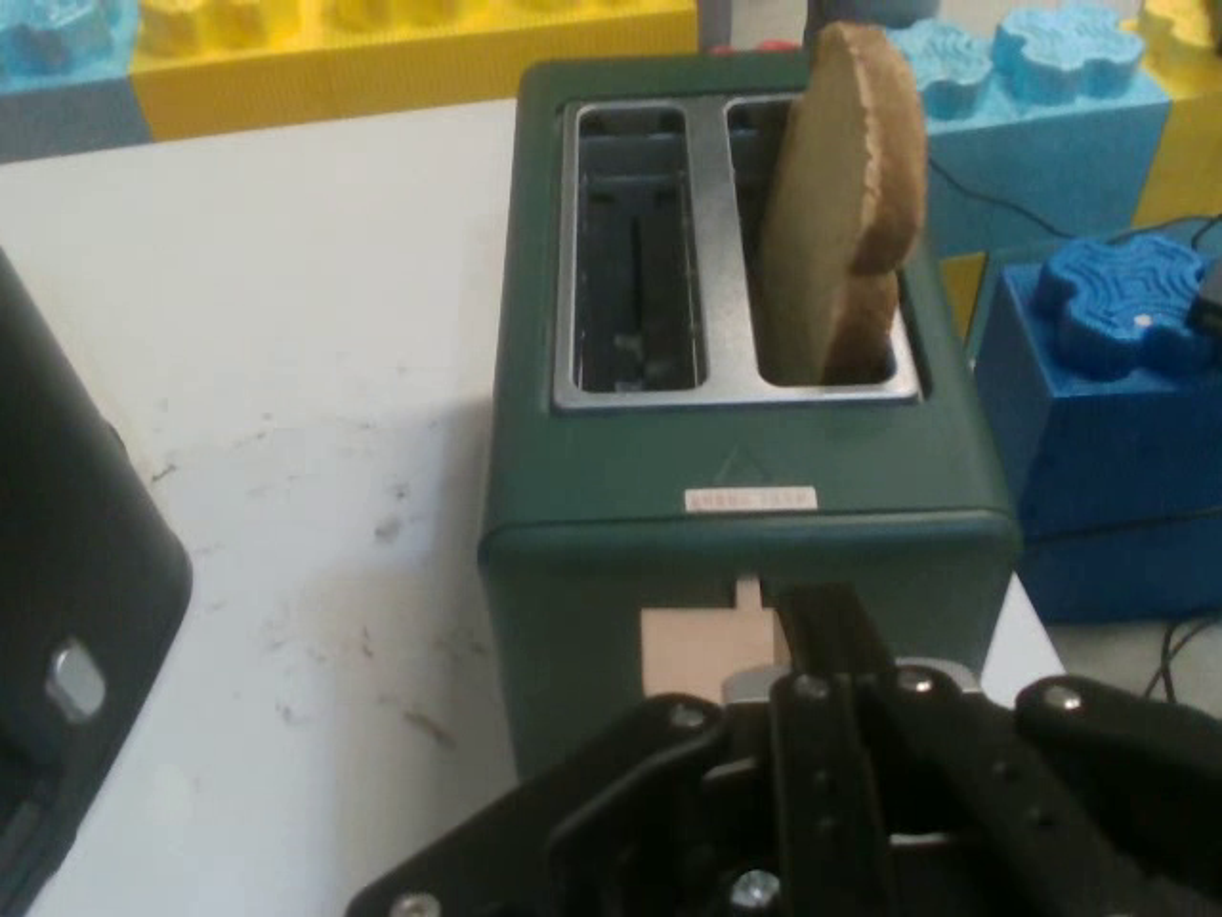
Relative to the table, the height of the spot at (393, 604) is 0.000 m.
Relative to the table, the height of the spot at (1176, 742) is 0.247 m.
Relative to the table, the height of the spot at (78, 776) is 0.016 m.
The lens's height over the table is 0.365 m.
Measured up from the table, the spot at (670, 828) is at 0.239 m.
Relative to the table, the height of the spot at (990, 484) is 0.157 m.
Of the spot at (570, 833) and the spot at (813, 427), the spot at (813, 427) is lower.
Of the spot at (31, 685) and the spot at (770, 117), the spot at (31, 685) is lower.
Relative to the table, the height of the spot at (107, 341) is 0.000 m.
